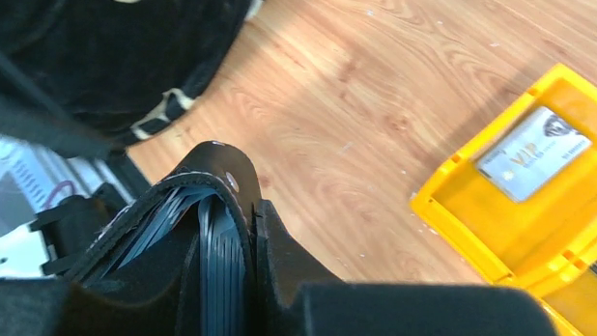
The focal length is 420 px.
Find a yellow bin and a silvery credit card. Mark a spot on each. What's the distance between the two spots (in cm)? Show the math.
Yellow bin: at (531, 242), depth ~ 40.3 cm
Silvery credit card: at (542, 144), depth ~ 40.3 cm
Difference in the image plane ~ 9.7 cm
Depth difference = 40.3 - 40.3 = 0.0 cm
Straight-line distance = sqrt(difference in the image plane**2 + depth difference**2) = sqrt(9.7**2 + 0.0**2) = 9.7 cm
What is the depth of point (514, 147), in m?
0.41
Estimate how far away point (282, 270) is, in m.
0.08
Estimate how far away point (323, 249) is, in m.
0.47
